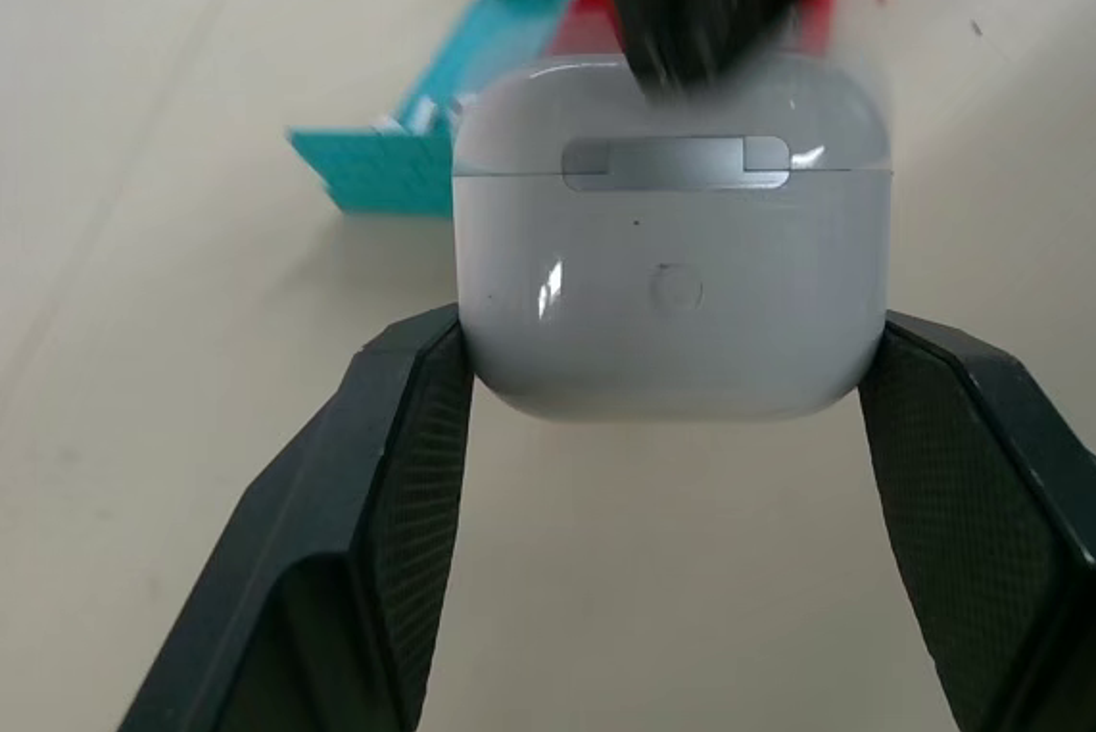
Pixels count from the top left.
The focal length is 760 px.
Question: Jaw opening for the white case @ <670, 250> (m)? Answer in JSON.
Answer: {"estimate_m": 0.037}

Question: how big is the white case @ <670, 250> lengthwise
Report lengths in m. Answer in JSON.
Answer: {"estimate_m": 0.052}

